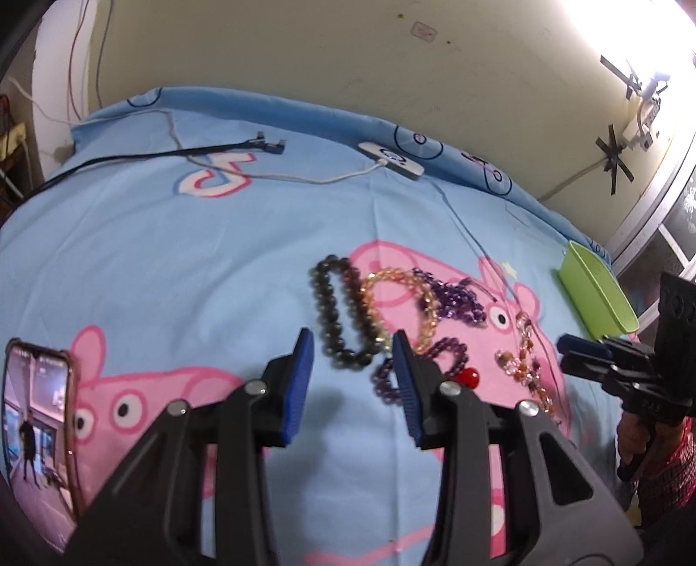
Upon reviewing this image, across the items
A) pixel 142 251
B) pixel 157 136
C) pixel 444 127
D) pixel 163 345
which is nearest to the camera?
pixel 163 345

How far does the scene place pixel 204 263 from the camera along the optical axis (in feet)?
0.511

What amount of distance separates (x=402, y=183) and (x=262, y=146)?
17.5 centimetres

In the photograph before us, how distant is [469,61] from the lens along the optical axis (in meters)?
0.271

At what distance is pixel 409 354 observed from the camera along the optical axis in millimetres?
97

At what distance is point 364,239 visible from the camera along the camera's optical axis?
0.222m

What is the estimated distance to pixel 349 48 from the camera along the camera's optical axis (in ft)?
0.881

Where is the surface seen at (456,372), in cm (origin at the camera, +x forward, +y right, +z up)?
(16.1, 7.0, -6.3)

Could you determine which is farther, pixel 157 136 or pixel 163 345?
pixel 157 136

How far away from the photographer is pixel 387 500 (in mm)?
99

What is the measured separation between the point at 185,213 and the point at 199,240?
34 mm

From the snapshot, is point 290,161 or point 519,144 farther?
point 519,144

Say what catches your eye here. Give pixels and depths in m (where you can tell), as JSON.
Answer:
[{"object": "white charger puck", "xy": [391, 165], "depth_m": 0.337}, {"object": "black cable", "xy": [173, 153]}, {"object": "dark bead bracelet", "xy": [337, 317]}, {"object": "pale orange-and-clear strand", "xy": [522, 361]}, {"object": "green tray", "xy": [593, 294]}, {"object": "phone", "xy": [37, 418]}]

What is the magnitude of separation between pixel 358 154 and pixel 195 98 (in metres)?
0.264

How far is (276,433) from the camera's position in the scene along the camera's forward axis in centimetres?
6.4

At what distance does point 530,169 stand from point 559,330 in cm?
33.0

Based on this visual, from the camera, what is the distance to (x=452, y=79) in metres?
0.298

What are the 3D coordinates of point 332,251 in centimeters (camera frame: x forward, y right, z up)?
(20.0, -1.4, 1.8)
